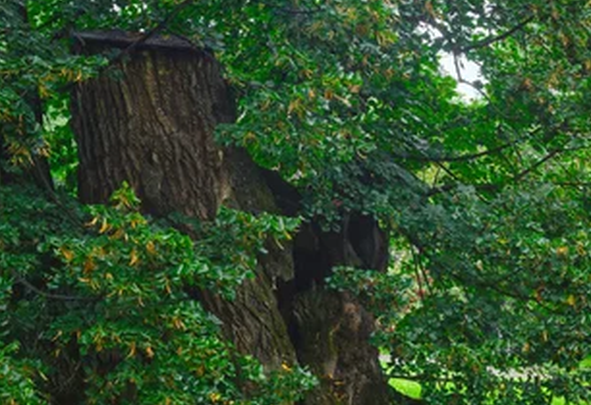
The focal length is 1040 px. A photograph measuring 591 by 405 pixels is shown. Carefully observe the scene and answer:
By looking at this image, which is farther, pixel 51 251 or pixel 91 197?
pixel 91 197

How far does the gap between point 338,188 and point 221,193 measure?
2153 millimetres

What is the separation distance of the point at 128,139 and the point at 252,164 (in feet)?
6.51

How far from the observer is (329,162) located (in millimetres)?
13253

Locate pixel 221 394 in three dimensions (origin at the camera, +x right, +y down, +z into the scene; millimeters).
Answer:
(-803, 2081, 11227)

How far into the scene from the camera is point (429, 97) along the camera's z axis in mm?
15702

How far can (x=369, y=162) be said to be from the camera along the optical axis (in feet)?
48.5

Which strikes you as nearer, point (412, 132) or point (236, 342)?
point (236, 342)

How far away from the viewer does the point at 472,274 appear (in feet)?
50.2

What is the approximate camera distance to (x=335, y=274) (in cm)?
1446

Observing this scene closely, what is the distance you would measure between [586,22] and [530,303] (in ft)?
14.8

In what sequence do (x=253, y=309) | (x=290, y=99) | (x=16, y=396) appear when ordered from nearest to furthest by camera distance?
(x=16, y=396) < (x=290, y=99) < (x=253, y=309)

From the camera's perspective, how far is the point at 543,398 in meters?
15.3

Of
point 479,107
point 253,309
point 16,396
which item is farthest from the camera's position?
point 479,107

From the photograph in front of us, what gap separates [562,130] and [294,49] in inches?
205

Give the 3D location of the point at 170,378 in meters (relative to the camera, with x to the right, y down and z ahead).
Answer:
(-1.22, 1.74, 10.21)

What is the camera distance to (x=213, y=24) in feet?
49.0

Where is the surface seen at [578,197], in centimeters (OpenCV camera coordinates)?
(438, -8, 1589)

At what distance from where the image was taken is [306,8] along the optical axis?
12.2 meters

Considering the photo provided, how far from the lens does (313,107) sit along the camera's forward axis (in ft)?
37.2

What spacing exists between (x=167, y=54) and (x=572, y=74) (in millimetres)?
5833

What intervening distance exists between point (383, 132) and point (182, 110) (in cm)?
318

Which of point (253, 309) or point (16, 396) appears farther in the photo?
point (253, 309)
